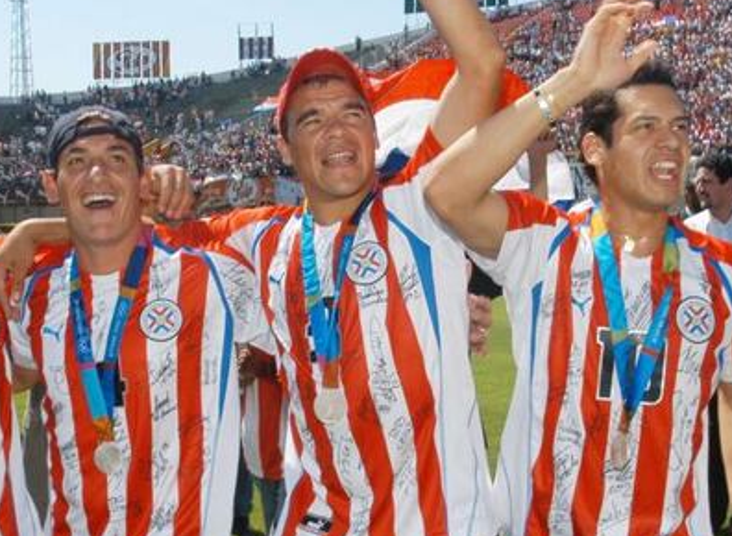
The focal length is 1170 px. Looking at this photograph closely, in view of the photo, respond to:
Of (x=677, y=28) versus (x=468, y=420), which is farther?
(x=677, y=28)

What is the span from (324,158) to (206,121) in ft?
204

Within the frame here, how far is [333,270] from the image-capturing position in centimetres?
335

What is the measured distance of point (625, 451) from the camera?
3.13 m

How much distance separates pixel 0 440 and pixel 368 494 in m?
1.27

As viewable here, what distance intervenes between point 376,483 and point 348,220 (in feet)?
2.52

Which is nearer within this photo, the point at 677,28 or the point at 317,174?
the point at 317,174

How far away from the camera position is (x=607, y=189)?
340cm

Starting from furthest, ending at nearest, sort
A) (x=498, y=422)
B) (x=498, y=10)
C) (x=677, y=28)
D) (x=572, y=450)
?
(x=498, y=10) > (x=677, y=28) > (x=498, y=422) > (x=572, y=450)

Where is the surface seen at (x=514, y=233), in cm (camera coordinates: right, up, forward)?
(42, 10, 332)

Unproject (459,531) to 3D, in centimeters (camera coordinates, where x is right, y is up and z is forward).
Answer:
(26, -73, 323)

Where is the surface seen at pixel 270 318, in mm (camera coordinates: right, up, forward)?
(-285, -153, 3513)

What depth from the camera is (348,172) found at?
11.1 feet

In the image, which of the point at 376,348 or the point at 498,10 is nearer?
the point at 376,348

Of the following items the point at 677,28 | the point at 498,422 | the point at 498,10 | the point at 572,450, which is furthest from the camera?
the point at 498,10

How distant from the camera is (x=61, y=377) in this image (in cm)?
345

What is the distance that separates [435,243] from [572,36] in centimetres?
5075

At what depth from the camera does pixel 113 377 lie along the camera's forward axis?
3.38 meters

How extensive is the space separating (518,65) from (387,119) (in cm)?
5017

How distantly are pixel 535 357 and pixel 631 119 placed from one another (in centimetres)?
72

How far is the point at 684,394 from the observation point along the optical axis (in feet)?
10.4

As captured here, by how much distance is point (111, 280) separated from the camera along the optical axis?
3533 mm

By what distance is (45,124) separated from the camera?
64660mm
